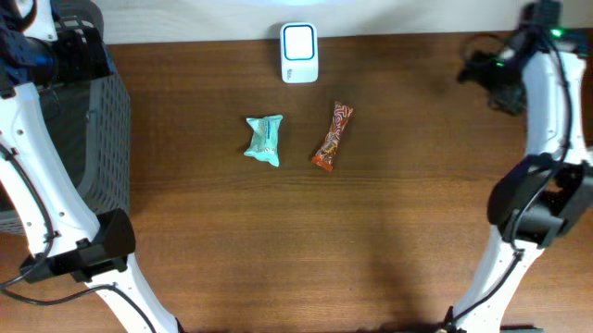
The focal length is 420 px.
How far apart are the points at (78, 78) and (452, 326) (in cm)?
68.3
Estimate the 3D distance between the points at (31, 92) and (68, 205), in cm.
12.3
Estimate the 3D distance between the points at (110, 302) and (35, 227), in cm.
18.7
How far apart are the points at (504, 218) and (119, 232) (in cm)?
50.1
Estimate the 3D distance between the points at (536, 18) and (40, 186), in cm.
74.1
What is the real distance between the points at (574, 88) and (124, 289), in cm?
67.2
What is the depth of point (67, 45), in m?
0.559
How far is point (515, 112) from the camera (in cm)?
81.0
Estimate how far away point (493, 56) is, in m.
0.799
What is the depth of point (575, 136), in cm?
53.7
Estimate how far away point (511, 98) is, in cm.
79.1
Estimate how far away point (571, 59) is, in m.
0.595
